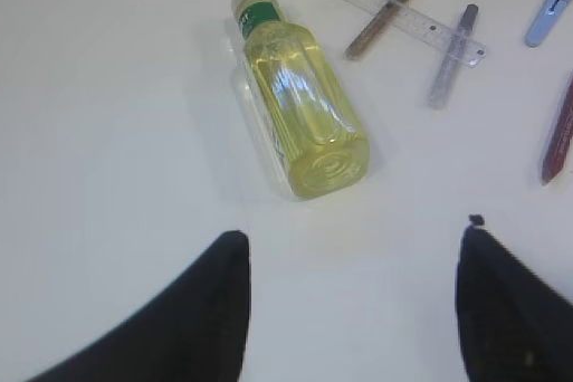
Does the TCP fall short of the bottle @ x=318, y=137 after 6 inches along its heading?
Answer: yep
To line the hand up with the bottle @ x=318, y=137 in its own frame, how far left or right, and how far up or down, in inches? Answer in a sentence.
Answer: To line the gripper up with the bottle @ x=318, y=137 in its own frame, it should move 0.8 inches to the left and 2.7 inches down.
